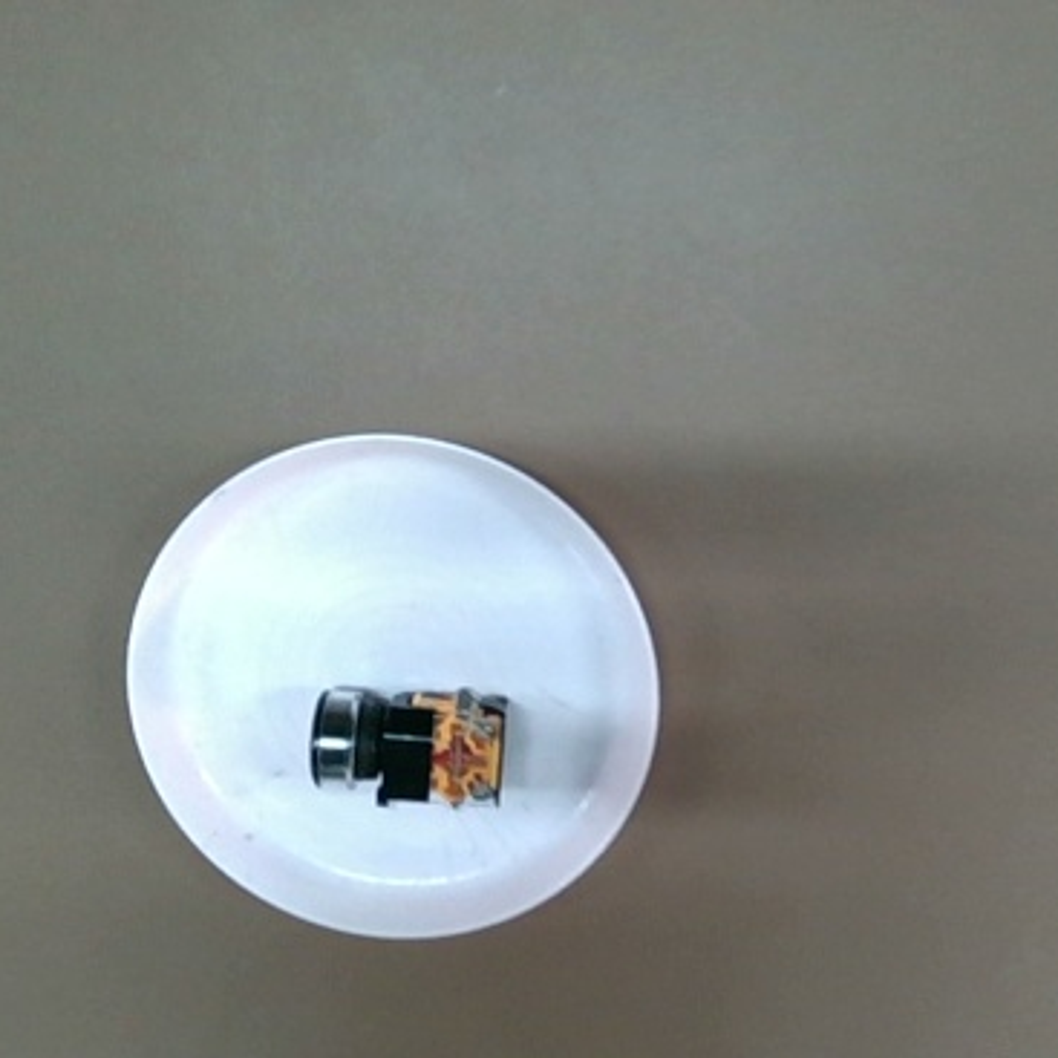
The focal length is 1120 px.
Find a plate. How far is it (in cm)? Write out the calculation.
Position in the image: (393, 563)
Endpoints: (128, 686), (658, 686)
Span in the image = 658 - 128 = 530 px
Physical span ≈ 18.5 cm
Distance from the camera = focal length * physical span / span in the image = 1120 * 18.5 / 530 = 39.1 cm
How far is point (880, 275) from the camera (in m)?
0.365
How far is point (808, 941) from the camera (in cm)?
43.9
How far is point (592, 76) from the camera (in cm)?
34.6
